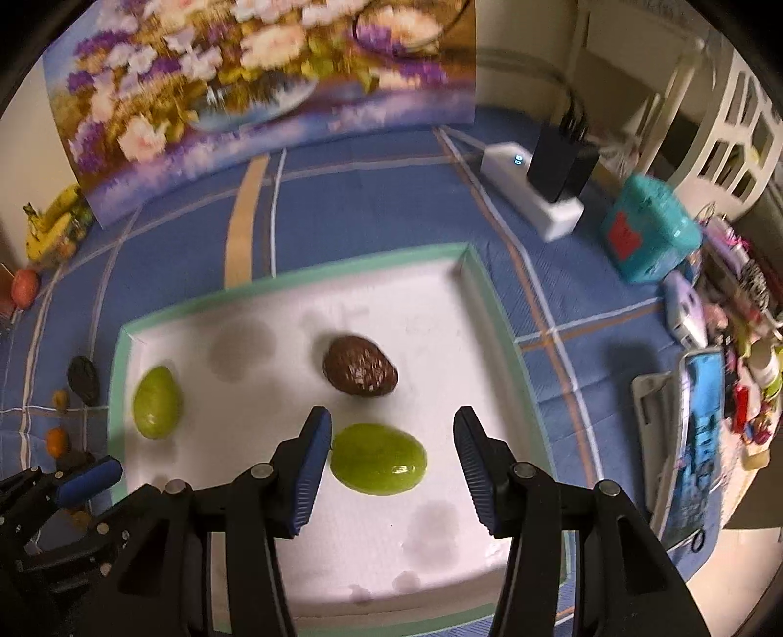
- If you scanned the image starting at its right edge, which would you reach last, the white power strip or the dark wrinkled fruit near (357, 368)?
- the dark wrinkled fruit
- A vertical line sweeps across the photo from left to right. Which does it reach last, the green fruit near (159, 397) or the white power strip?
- the white power strip
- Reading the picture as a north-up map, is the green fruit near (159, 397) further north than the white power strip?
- no
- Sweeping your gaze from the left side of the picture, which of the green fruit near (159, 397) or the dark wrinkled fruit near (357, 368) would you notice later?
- the dark wrinkled fruit
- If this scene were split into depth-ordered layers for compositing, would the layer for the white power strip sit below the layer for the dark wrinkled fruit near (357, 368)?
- yes
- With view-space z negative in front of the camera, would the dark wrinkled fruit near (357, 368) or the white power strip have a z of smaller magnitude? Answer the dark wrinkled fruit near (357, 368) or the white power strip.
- the dark wrinkled fruit
